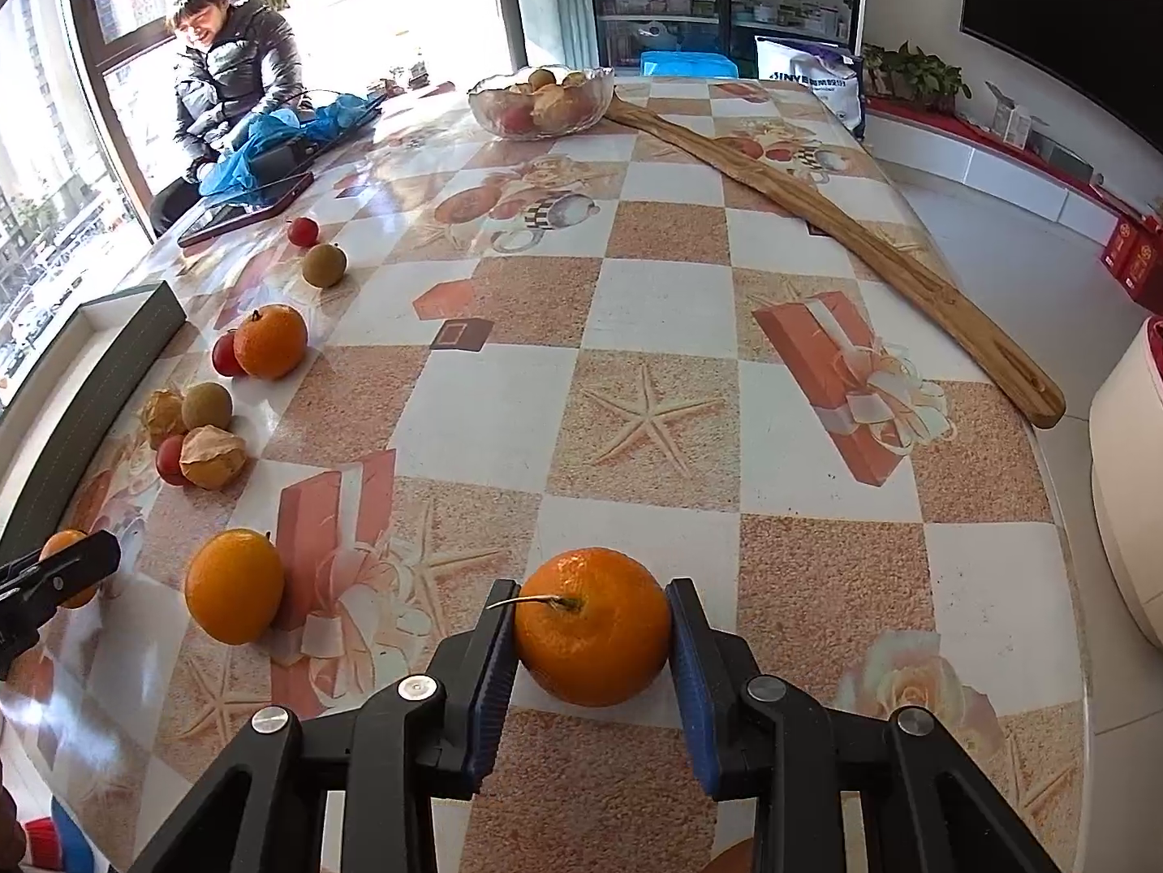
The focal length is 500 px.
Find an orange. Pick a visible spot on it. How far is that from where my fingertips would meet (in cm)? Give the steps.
Where the fingertips would meet: at (598, 603), depth ≈ 12.9 cm
Orange: at (595, 645), depth ≈ 9.5 cm
Ahead = object depth − fingertip depth = 9.5 − 12.9 = -3.4 cm
Right of the fingertips ≈ -0.1 cm
Down from the fingertips ≈ -0.1 cm
Total distance = √(ahead² + right² + down²) = √((-3.4)² + (-0.1)² + (-0.1)²) = 3.4 cm
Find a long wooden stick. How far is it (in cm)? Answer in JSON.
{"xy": [1005, 362], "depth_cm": 15.9}
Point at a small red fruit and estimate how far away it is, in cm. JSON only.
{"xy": [225, 362], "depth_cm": 19.8}
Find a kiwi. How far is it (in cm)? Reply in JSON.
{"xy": [207, 403], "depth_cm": 17.5}
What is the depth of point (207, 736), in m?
0.11
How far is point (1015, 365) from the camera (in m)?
0.16
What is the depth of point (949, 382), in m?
0.17
